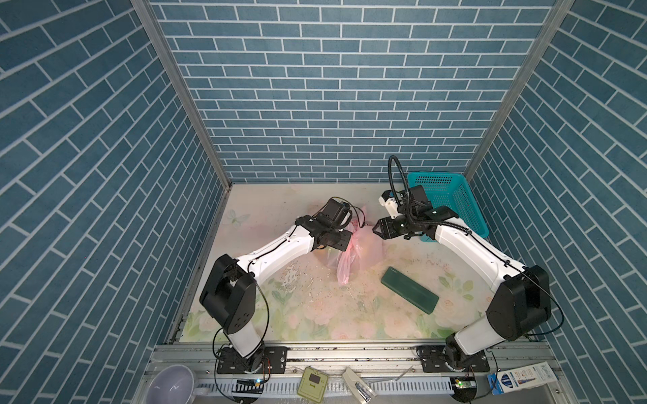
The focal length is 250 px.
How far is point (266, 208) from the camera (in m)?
1.15
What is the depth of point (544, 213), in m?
0.79
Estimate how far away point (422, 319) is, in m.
0.84
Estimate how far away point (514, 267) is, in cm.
46.9
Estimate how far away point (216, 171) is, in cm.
118.9
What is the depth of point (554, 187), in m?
0.76
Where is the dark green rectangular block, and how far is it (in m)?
(418, 295), 0.873 m
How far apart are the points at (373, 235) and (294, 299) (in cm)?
40.4
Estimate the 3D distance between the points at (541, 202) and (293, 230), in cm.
80.2
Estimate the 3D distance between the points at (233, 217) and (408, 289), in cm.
79.4
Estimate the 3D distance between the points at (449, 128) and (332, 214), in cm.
71.1
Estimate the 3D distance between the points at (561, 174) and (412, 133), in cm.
52.0
